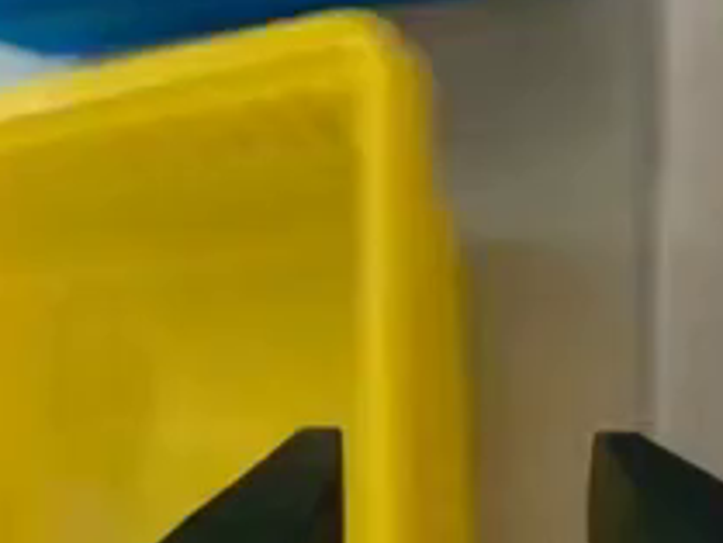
Compared with pixel (569, 361), is the yellow basket located at (36, 454) closer to the camera? Write 1 for yes and 0 for no.

0

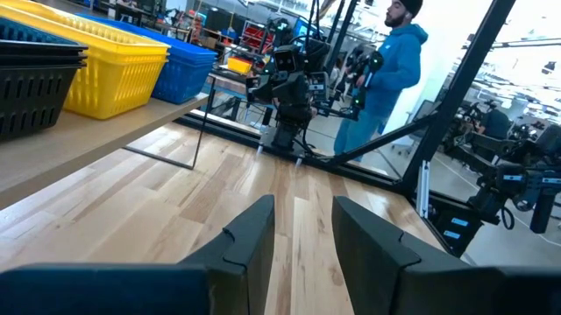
Compared with pixel (391, 262), is pixel (110, 169) closer to the camera? Write 1 for yes and 0 for no.

0

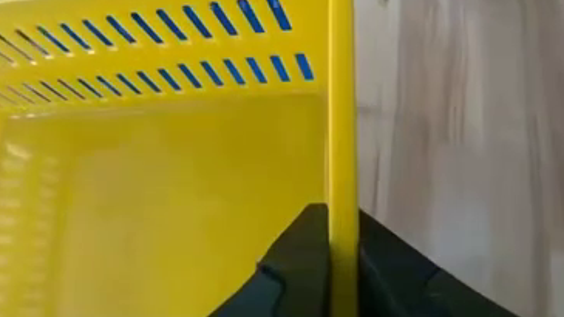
Compared with the lifted yellow basket located at (76, 153), is pixel (261, 65) closer to the camera? Write 1 for yes and 0 for no.

1

